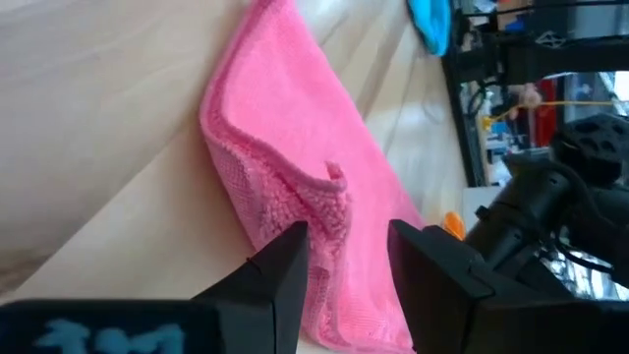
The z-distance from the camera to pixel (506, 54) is 54.6 centimeters.
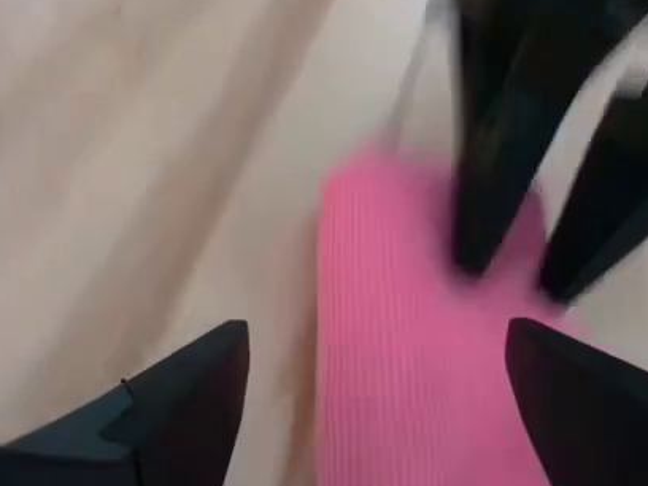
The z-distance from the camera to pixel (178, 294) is 14.3 centimeters.
